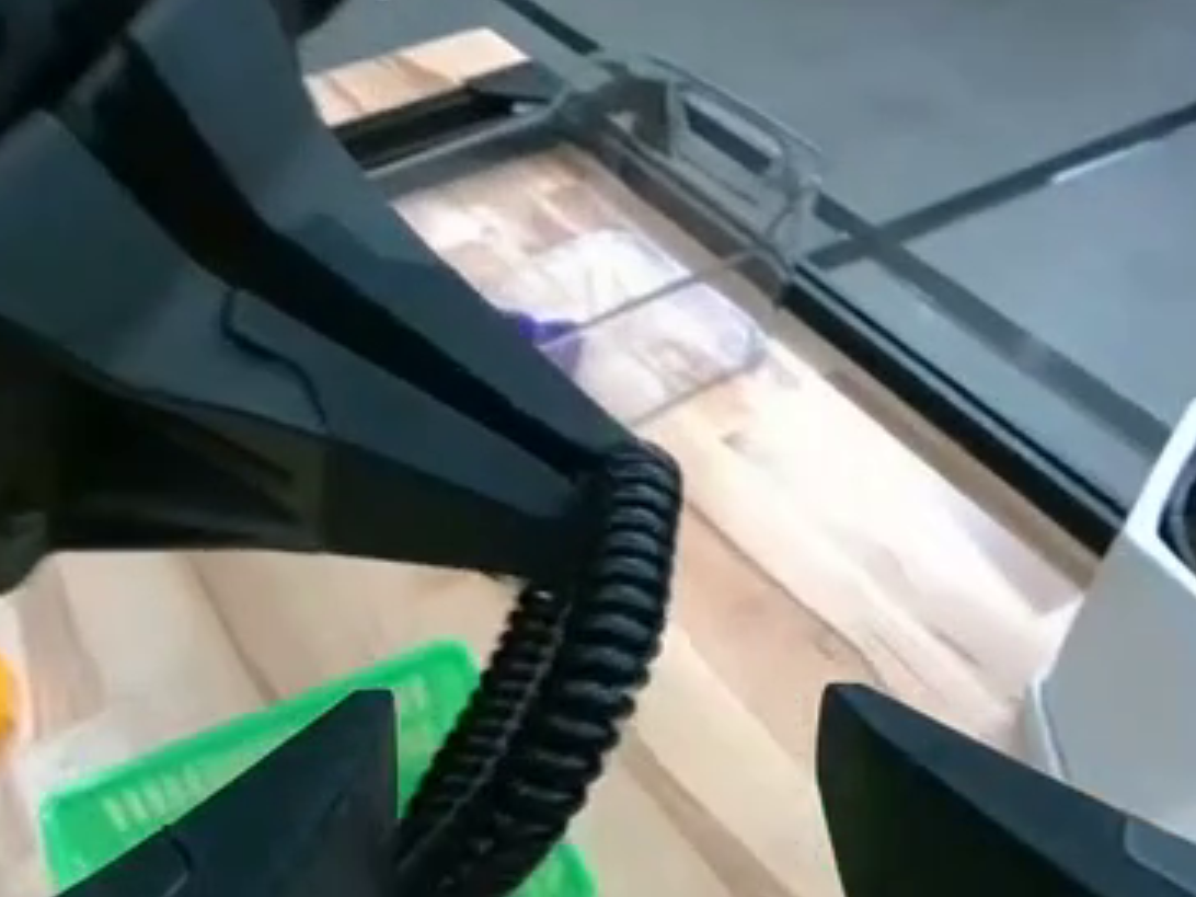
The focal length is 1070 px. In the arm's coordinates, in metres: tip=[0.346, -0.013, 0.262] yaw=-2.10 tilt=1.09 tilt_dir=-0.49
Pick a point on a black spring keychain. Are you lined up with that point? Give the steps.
Black spring keychain: at (550, 681)
Spot straight below the gripper: (630, 742)
Gap right in the picture ≈ -0.008 m
Gap up in the picture ≈ 0.001 m
Picture right, in the arm's axes = (cos(yaw), sin(yaw)) = (cos(-2.10), sin(-2.10)) = (-0.505, -0.863)
Picture up, in the arm's axes = (-sin(yaw), cos(yaw)) = (0.863, -0.505)
Move = gap right * picture right + gap up * picture up = -0.008 * (-0.505, -0.863) + 0.001 * (0.863, -0.505) = (0.005, 0.006) m
Target = tip + move = (0.346, -0.013) + (0.005, 0.006) = (0.351, -0.007) m
Length of the move = sqrt(0.005^2 + 0.006^2) = 0.008 m
Lined up (within 0.02 m)? 0.008 < 0.02, so yes
